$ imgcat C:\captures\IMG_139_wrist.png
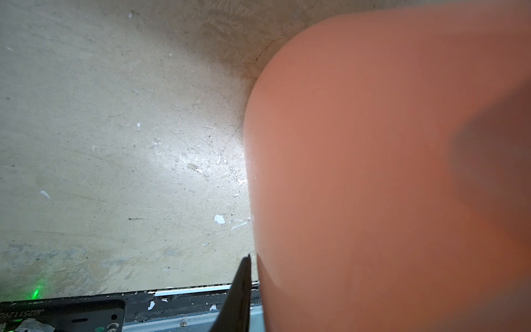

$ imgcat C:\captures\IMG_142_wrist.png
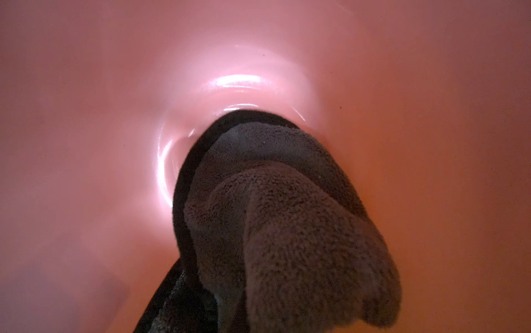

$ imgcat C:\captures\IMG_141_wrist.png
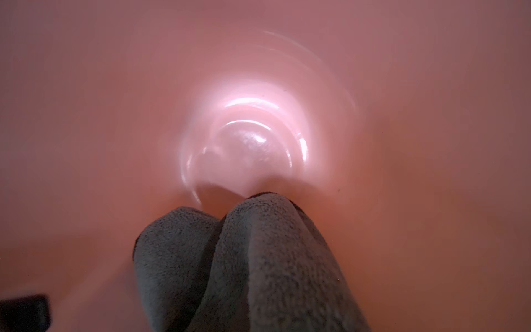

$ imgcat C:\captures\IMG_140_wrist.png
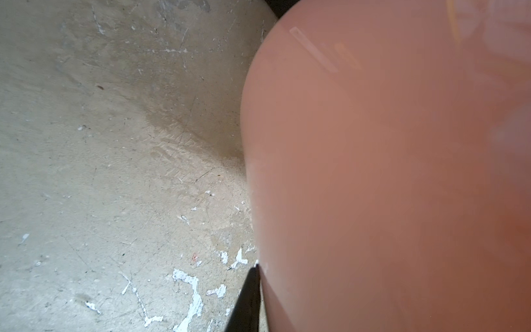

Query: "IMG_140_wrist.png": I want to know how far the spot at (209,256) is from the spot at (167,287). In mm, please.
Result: ~45 millimeters
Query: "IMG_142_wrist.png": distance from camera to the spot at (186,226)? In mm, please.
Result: The camera is 127 millimeters from the spot at (186,226).
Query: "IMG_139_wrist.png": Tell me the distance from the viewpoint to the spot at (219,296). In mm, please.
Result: Maybe 310 millimeters.
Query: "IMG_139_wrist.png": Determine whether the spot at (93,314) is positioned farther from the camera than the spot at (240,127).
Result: Yes.
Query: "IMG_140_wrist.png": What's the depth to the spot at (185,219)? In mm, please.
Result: Approximately 223 millimeters.
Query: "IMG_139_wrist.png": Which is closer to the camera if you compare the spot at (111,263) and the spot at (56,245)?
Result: Going with the spot at (56,245).
